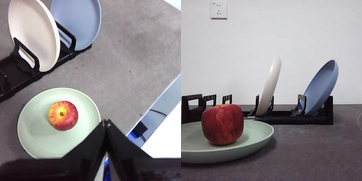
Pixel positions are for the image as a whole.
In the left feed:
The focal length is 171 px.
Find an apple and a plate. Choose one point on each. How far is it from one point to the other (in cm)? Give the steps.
Apple: pixel (62, 115), depth ≈ 39.7 cm
Plate: pixel (36, 139), depth ≈ 41.6 cm
Gap in the image plane ≈ 9.3 cm
Depth gap = 41.6 - 39.7 = 1.9 cm
Distance = sqrt(gap in the image plane^2 + depth gap^2) = sqrt(9.3^2 + 1.9^2) = 9.5 cm
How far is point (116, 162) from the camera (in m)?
0.086
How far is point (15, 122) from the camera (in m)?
0.434
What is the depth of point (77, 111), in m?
0.423
